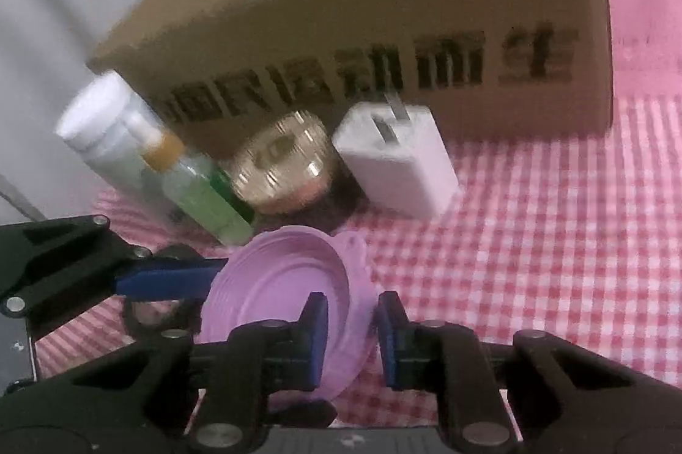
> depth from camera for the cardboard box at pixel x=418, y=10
171 millimeters
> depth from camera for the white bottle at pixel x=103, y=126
221 millimeters
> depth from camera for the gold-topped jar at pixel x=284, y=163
217 millimeters
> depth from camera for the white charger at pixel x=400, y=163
185 millimeters
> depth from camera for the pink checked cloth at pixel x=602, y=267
166 millimeters
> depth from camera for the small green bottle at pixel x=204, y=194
229 millimeters
